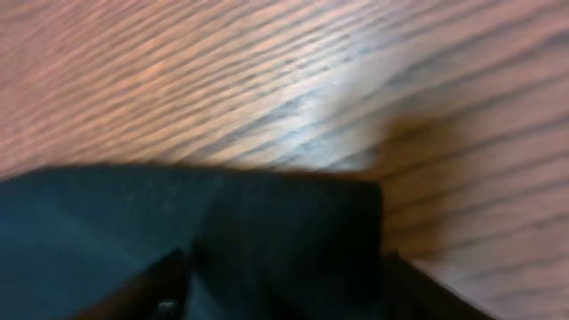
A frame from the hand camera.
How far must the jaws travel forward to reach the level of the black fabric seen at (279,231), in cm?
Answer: 1.5
